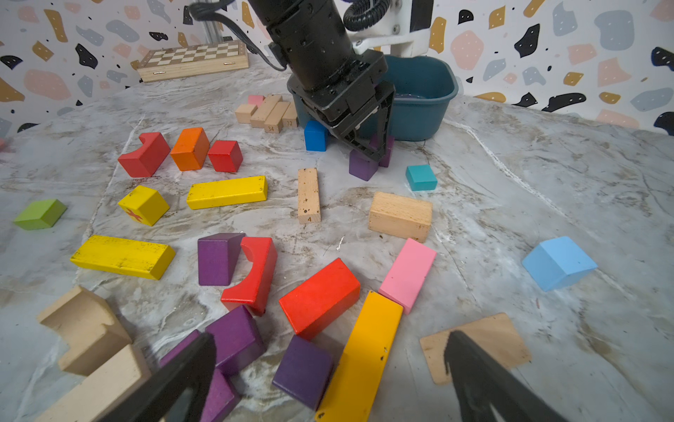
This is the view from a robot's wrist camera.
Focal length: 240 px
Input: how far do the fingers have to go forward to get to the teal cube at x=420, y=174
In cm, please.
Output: 21.3 centimetres
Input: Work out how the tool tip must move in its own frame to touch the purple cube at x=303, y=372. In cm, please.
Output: left 1.9 centimetres, down 6.6 centimetres, forward 2.9 centimetres
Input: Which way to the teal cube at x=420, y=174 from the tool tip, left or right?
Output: right
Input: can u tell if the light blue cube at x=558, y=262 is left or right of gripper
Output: right
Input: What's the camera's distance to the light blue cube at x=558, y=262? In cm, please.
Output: 19.1 centimetres
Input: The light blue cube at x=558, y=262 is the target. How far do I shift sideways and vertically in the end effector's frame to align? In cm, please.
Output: right 18.1 centimetres, down 3.4 centimetres
